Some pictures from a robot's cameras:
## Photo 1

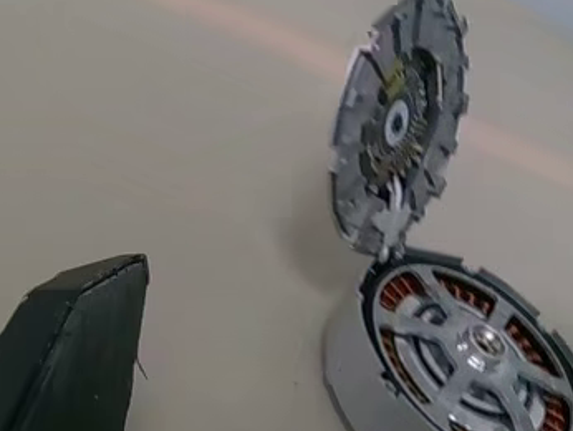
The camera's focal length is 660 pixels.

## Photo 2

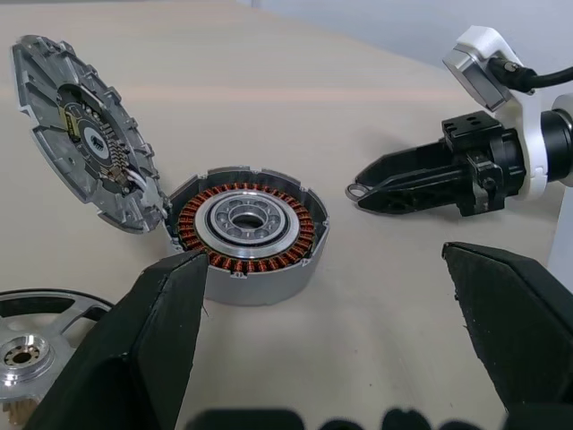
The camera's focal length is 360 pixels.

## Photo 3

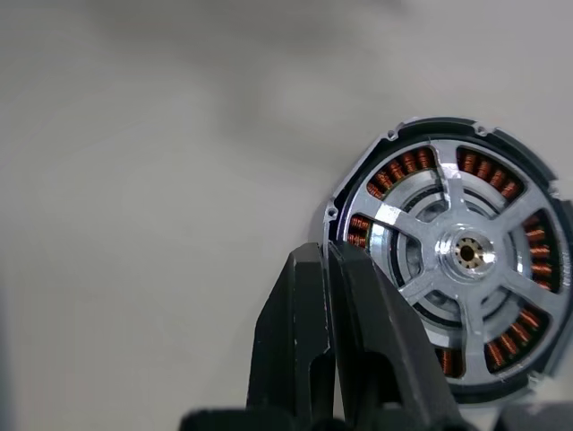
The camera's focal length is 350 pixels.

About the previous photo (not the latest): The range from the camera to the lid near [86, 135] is 13.5 cm.
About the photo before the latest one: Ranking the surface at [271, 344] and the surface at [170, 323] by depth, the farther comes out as the surface at [271, 344].
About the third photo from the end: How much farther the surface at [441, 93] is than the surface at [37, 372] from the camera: 13.7 cm.
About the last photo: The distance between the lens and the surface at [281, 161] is 13.4 cm.
